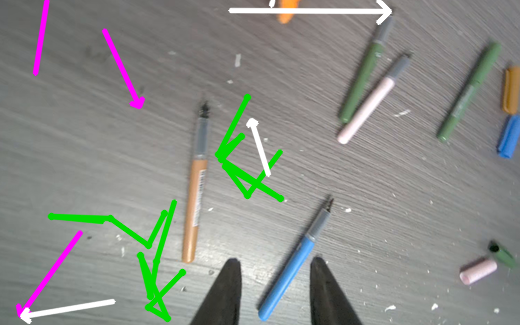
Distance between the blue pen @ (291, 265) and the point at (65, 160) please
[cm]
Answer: 19.8 cm
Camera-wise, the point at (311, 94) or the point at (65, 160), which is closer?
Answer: the point at (65, 160)
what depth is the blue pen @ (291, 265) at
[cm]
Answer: 22.6 cm
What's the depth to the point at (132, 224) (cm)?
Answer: 19.1 cm
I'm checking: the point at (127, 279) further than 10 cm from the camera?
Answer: yes
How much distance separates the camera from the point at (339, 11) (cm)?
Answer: 20.7 cm
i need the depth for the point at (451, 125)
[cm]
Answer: 25.8 cm
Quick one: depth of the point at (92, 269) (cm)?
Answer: 18.9 cm
